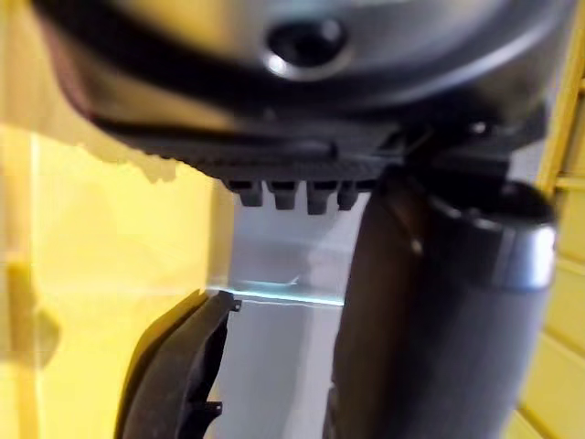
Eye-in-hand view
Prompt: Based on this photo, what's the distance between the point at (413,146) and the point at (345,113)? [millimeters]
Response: 18 mm

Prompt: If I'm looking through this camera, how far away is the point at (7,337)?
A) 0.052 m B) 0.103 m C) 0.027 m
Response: B

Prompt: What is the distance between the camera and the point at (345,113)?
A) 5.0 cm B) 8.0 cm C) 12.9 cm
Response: A

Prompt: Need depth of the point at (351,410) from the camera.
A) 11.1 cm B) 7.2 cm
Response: B

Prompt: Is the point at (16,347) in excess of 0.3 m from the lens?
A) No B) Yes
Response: A

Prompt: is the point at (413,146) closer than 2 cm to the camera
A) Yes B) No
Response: B

